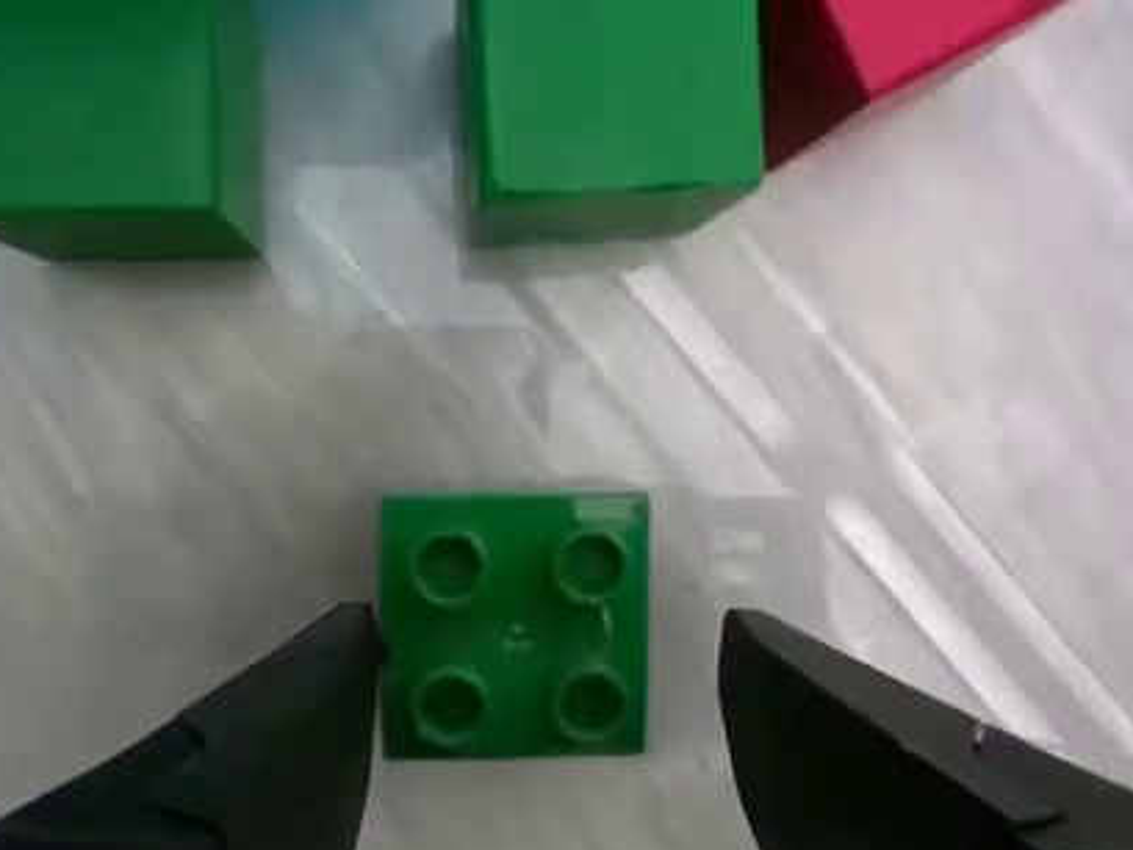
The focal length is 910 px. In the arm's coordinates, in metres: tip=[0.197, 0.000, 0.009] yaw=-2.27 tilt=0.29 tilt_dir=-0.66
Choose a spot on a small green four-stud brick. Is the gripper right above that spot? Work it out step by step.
Small green four-stud brick: at (513, 624)
Going straight down, the gripper lands at: (560, 653)
Offset right in the picture ≈ -0.006 m
Offset up in the picture ≈ 0.004 m
Picture right, in the arm's axes = (cos(yaw), sin(yaw)) = (cos(-2.27), sin(-2.27)) = (-0.644, -0.765)
Picture up, in the arm's axes = (-sin(yaw), cos(yaw)) = (0.765, -0.644)
Move = offset right × picture right + offset up × picture up = -0.006 × (-0.644, -0.765) + 0.004 × (0.765, -0.644) = (0.007, 0.002) m
New position = tip + move = (0.197, 0.000) + (0.007, 0.002) = (0.204, 0.002) m
Distance to move = √(0.007² + 0.002²) = 0.007 m
Lined up (within 0.02 m)? 0.007 < 0.02, so yes
